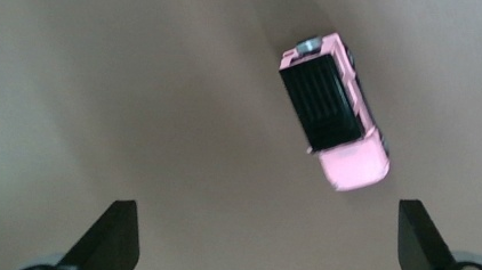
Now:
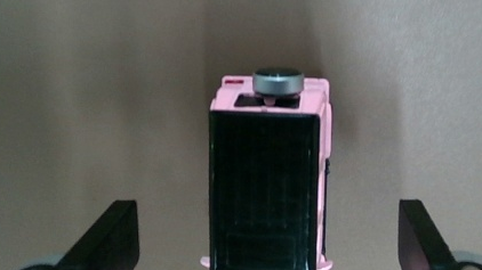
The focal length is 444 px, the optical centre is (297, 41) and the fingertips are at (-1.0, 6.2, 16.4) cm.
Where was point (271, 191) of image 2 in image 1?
[322, 97]
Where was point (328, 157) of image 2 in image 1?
[354, 72]
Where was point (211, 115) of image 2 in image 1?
[283, 70]
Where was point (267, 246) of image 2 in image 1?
[332, 126]
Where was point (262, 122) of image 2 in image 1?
[303, 66]
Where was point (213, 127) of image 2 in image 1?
[286, 75]
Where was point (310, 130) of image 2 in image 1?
[329, 61]
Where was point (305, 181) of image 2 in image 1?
[337, 86]
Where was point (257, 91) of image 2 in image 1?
[300, 53]
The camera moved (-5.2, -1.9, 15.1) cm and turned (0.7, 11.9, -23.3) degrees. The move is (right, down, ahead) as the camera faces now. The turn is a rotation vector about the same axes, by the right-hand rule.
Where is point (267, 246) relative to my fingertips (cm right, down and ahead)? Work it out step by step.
Match in image 1: (332, 126)
Lens distortion: small
With the camera's turn undone = (332, 126) rotated by (-0.7, -11.9, 23.3) degrees = (204, 121)
Shift in y = 121 - 246 = -125 px
Pixels from centre = 121 - 41 = 80 px
Depth = (focal length * move down - pixels from centre * move ahead) / shift = (444 * (-1.9) - 80 * 15.1) / (-125) = (-843.6 - 1208) / (-125) = -2051.6 / (-125) = 16.4 cm
Right of the camera = (x - centre x) * depth / focal length = (267 - 297) * 16.4 / 444 = -1.1 cm
Down from the camera = (y - centre y) * depth / focal length = (246 - 41) * 16.4 / 444 = 7.6 cm
From the fingertips = (right, down, depth) - fingertips = (-1.1, 7.6, 16.4) - (-1.0, 6.2, 16.4) = (-0.1, 1.4, 0.0) cm
If I closed now, would that point be between the fingertips? maybe
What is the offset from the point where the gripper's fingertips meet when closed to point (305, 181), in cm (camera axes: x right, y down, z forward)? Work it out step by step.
Match in image 1: (337, 86)
Lens distortion: small
With the camera's turn undone = (337, 86) rotated by (-0.7, -11.9, 23.3) degrees = (225, 85)
Shift in y = 85 - 181 = -96 px
Pixels from centre = 85 - 41 = 44 px
Depth = (focal length * move down - pixels from centre * move ahead) / shift = (444 * (-1.9) - 44 * 15.1) / (-96) = (-843.6 - 664.4) / (-96) = -1508 / (-96) = 15.7 cm
Right of the camera = (x - centre x) * depth / focal length = (305 - 297) * 15.7 / 444 = 0.3 cm
Down from the camera = (y - centre y) * depth / focal length = (181 - 41) * 15.7 / 444 = 5.0 cm
From the fingertips = (right, down, depth) - fingertips = (0.3, 5.0, 15.7) - (-1.0, 6.2, 16.4) = (1.3, -1.2, -0.7) cm
If I closed now, would that point be between the fingertips? maybe
